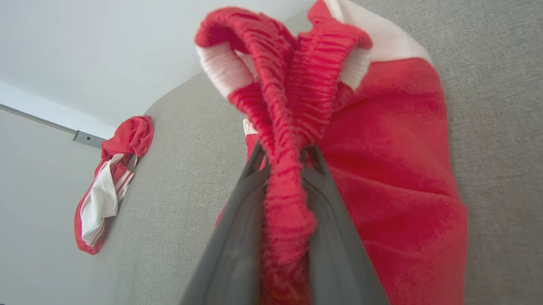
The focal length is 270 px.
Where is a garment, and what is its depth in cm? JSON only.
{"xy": [128, 145], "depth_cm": 51.9}
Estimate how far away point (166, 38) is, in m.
0.645
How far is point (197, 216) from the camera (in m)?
0.305
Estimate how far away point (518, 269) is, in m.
0.127
